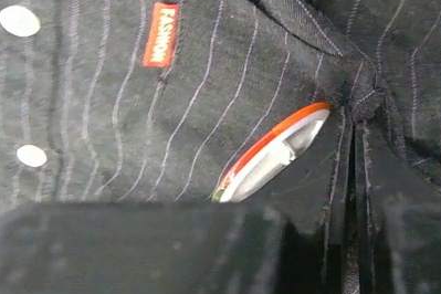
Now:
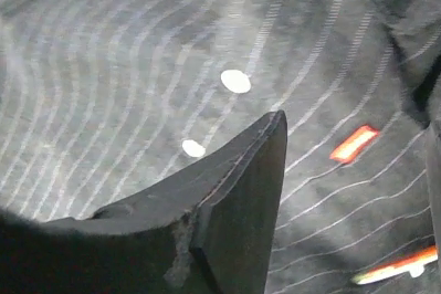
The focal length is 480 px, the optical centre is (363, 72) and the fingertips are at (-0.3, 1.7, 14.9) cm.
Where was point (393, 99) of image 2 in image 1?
out of view
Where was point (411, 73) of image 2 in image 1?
out of view
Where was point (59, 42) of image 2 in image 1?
out of view
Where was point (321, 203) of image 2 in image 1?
[172, 141]
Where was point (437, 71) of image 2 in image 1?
out of view
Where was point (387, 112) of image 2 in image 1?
out of view
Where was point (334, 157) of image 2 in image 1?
[150, 63]
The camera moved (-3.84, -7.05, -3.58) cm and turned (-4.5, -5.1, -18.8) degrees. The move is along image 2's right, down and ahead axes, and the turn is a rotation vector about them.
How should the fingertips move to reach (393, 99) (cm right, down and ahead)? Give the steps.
Same point in image 1: out of view, so can't triangulate
Depth by eye ≈ 18.0 cm
Right of the camera = (x − centre x) × depth ÷ focal length = (393 − 363) × 18.0 ÷ 480 = 1.1 cm
Down from the camera = (y − centre y) × depth ÷ focal length = (99 − 72) × 18.0 ÷ 480 = 1.0 cm
From the fingertips = (right, down, depth) − fingertips = (1.1, 1.0, 18.0) − (-0.3, 1.7, 14.9) = (1.4, -0.7, 3.1) cm
Would the fingertips close on that exact spot? no
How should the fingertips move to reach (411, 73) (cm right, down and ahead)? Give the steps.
Same point in image 1: out of view, so can't triangulate
Depth by eye ≈ 17.6 cm
Right of the camera = (x − centre x) × depth ÷ focal length = (411 − 363) × 17.6 ÷ 480 = 1.8 cm
Down from the camera = (y − centre y) × depth ÷ focal length = (73 − 72) × 17.6 ÷ 480 = 0.0 cm
From the fingertips = (right, down, depth) − fingertips = (1.8, 0.0, 17.6) − (-0.3, 1.7, 14.9) = (2.1, -1.7, 2.7) cm
Would the fingertips close on that exact spot? no
